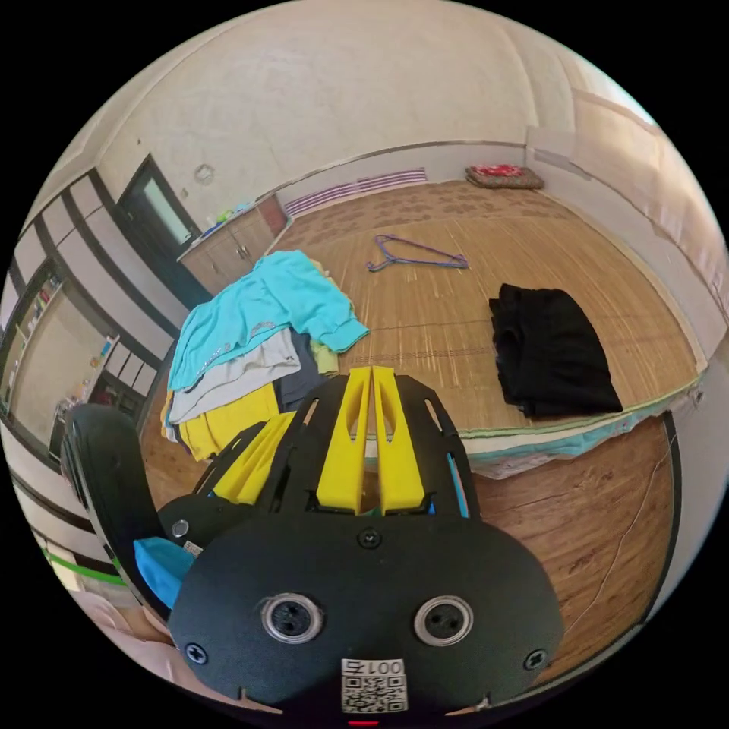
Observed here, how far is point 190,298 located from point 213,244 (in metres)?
1.39

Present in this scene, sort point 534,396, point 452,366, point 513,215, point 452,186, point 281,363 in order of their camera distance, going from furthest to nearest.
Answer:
1. point 452,186
2. point 513,215
3. point 281,363
4. point 452,366
5. point 534,396

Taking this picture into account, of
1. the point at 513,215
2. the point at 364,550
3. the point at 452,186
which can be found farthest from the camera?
the point at 452,186

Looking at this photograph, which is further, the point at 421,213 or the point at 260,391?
the point at 421,213

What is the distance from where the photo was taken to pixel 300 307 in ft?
2.06

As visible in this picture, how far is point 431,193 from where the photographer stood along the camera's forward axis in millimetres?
1273

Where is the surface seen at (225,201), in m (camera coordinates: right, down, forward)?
(-1.517, -1.807, 1.549)

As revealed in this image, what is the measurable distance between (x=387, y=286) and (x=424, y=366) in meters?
0.35

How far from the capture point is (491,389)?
16.04 inches

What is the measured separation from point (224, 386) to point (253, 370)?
11.2cm

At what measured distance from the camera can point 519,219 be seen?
79.2 centimetres

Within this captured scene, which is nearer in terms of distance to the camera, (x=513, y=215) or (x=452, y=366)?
(x=452, y=366)

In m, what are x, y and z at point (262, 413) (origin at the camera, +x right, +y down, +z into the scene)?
(-0.268, 0.111, 0.501)

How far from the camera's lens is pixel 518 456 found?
374 mm

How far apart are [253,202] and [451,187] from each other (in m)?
1.85

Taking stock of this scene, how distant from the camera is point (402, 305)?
620 mm

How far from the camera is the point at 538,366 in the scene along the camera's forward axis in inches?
14.00

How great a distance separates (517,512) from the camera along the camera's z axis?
0.64 metres

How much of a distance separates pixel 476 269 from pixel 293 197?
2.03 metres

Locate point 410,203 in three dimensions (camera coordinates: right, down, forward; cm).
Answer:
(30.2, -115.0, 119.6)

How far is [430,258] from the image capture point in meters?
0.73

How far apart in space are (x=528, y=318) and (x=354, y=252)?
31.83 inches

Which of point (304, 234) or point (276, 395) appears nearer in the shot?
point (276, 395)
